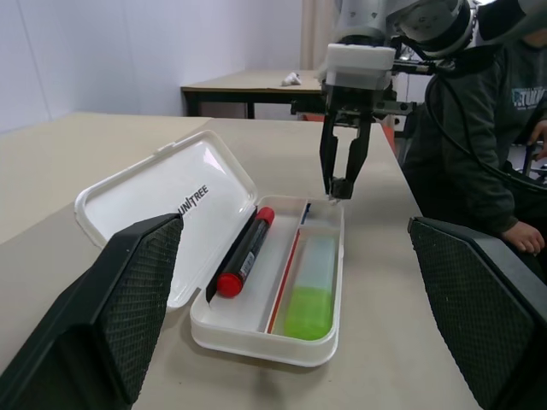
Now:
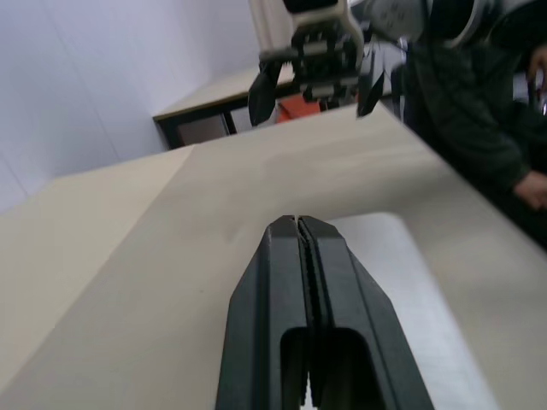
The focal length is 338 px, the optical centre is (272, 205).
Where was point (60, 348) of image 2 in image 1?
[56, 232]
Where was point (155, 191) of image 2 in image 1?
[165, 146]
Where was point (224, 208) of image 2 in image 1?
hidden
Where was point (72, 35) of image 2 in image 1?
out of view
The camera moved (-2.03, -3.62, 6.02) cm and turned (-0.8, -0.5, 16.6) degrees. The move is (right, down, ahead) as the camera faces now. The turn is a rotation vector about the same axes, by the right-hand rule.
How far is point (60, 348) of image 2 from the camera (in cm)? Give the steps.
Match in image 1: (56, 232)
Lens distortion: small
With the camera's turn undone = (56, 232) rotated by (0.8, 0.5, -16.6) degrees = (76, 287)
Shift in y = 287 - 348 = -61 px
Pixels from centre = 287 - 205 = 82 px
Depth = (focal length × move down - pixels from centre × move ahead) / shift = (338 × (-3.62) - 82 × 6.02) / (-61) = (-1223.56 - 493.64) / (-61) = -1717.2 / (-61) = 28.2 cm
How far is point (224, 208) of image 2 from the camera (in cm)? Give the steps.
Match in image 1: hidden, so can't triangulate
Depth by eye ≈ 43.2 cm
